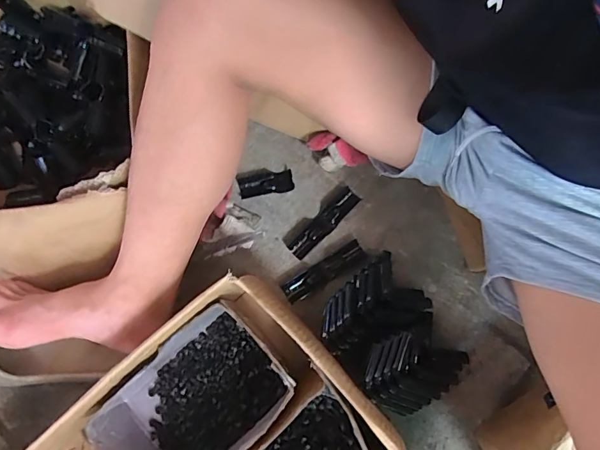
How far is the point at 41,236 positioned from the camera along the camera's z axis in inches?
20.81

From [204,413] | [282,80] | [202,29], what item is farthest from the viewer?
[204,413]

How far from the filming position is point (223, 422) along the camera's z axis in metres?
0.552

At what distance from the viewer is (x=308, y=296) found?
0.609 metres

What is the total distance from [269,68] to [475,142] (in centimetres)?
22.2

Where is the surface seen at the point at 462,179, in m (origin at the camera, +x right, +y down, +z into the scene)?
(0.195, -0.055, 0.495)

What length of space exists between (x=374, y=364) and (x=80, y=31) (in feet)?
1.993

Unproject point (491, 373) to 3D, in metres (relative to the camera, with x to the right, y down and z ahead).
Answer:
(0.273, 0.211, 0.585)

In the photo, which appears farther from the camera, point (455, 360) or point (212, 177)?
point (455, 360)

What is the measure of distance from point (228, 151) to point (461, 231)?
1.207 feet

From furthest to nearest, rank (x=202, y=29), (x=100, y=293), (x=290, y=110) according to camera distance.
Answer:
(x=290, y=110), (x=100, y=293), (x=202, y=29)

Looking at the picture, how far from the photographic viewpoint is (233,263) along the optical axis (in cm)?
62.4

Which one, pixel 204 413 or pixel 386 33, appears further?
pixel 204 413

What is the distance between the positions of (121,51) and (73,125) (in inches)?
4.93

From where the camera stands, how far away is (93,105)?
0.596 meters

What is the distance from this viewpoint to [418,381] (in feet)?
1.651

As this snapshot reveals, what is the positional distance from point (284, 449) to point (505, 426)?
0.935 ft

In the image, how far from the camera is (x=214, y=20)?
1.262 ft

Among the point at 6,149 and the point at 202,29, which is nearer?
the point at 202,29

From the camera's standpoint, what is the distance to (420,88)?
450 millimetres

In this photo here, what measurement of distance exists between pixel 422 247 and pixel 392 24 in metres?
0.326

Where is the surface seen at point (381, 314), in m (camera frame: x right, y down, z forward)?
(0.108, 0.117, 0.549)

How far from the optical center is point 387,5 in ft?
1.354
